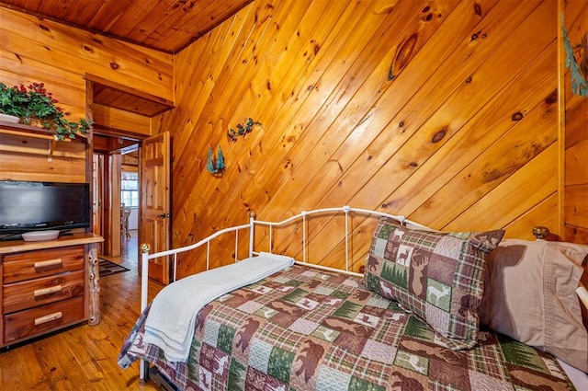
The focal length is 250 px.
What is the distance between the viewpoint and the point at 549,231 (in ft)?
3.57

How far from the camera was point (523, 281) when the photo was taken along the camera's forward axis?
90 cm

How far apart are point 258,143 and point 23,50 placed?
200 centimetres

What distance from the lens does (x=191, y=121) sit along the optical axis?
2654mm

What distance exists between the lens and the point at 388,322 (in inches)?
38.8

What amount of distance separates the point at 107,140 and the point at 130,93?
1.95m

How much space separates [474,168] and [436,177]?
17cm

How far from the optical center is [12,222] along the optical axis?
70.3 inches

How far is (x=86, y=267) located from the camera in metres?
1.97

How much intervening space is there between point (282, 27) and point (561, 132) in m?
1.85

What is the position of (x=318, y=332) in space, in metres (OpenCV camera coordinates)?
(0.09, 0.50, 0.91)

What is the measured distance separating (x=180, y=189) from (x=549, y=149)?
2.94 m

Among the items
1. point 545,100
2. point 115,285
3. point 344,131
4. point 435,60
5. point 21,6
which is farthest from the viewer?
point 115,285

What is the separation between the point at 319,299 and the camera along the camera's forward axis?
1.21 metres

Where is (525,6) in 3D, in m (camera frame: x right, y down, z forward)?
(1.08, -0.88, 1.15)

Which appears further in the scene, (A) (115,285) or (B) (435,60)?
(A) (115,285)

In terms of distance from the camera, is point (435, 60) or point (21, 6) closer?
point (435, 60)

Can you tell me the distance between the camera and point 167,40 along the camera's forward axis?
2.62 metres

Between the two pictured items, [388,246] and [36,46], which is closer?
[388,246]

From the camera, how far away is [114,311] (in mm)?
2236

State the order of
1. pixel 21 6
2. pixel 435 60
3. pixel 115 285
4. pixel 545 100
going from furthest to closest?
pixel 115 285 > pixel 21 6 > pixel 435 60 > pixel 545 100

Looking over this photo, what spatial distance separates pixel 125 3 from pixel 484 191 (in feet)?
9.63

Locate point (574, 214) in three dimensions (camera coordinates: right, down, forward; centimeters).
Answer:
(109, 8, 96)
